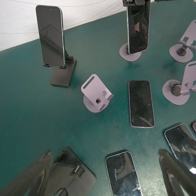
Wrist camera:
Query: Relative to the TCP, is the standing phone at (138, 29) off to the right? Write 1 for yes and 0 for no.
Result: 1
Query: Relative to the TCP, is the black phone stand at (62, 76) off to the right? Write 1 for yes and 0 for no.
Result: 0
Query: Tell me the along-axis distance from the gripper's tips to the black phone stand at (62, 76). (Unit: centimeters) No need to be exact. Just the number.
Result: 33
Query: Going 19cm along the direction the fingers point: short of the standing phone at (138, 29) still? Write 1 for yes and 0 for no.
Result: 1
